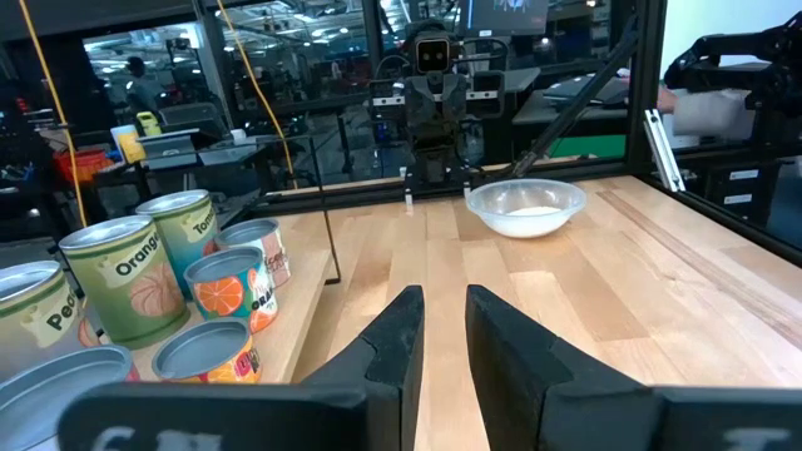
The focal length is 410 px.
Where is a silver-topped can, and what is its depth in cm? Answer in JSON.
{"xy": [257, 233], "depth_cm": 41.2}
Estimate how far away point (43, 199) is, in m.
2.102
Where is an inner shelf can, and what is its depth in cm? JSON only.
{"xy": [45, 330], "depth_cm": 25.2}
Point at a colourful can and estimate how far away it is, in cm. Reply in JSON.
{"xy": [227, 276], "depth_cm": 31.5}
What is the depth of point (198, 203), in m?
0.395
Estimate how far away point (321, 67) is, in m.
3.380
